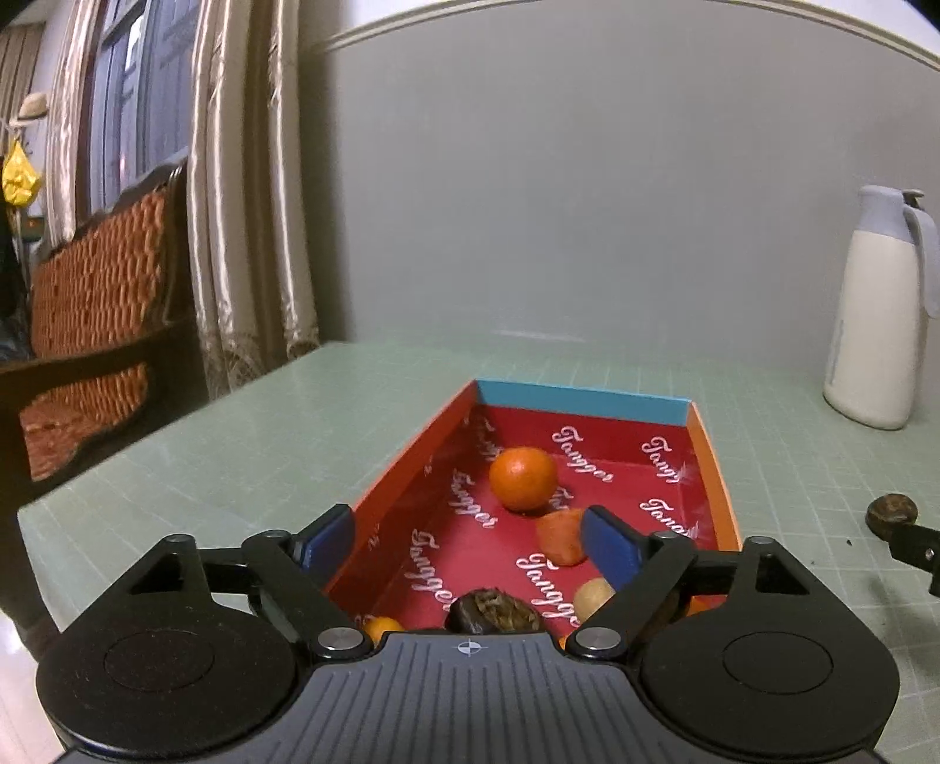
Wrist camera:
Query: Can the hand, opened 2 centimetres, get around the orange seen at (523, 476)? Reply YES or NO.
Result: NO
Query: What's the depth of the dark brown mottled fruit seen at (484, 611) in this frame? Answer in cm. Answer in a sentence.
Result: It's about 16.1 centimetres away.
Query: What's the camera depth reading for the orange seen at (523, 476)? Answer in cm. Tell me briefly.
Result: Estimated at 25.8 centimetres.
